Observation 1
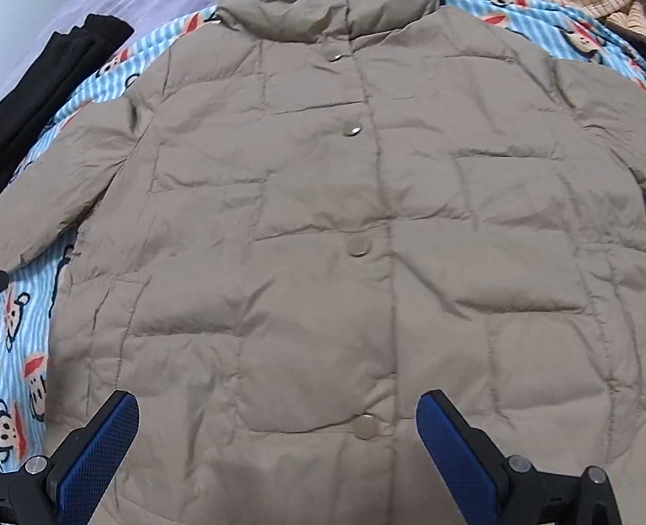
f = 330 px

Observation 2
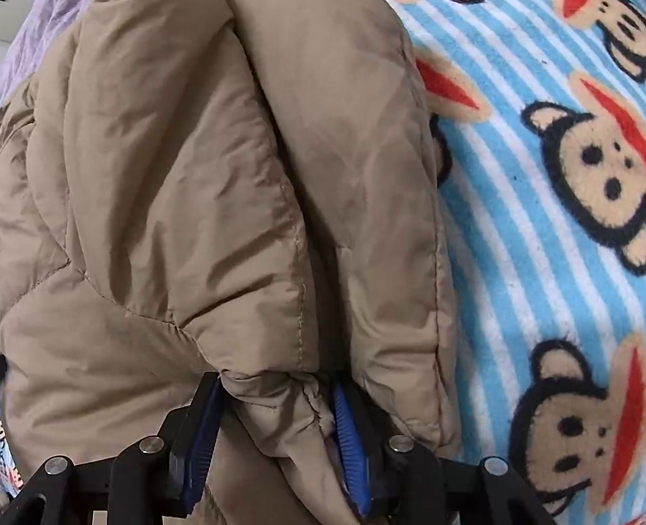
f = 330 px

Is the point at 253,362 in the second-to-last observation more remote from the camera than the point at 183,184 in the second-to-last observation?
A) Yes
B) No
B
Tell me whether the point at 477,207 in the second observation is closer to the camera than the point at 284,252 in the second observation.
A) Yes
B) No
B
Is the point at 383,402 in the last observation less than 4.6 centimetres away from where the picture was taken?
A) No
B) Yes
A
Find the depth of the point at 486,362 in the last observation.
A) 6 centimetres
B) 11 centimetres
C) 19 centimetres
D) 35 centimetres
B
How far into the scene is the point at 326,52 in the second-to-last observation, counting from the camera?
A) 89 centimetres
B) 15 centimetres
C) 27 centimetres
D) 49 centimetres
C
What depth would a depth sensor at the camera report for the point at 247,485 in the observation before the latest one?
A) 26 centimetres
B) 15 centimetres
B
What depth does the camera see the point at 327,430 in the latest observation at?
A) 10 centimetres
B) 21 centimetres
A
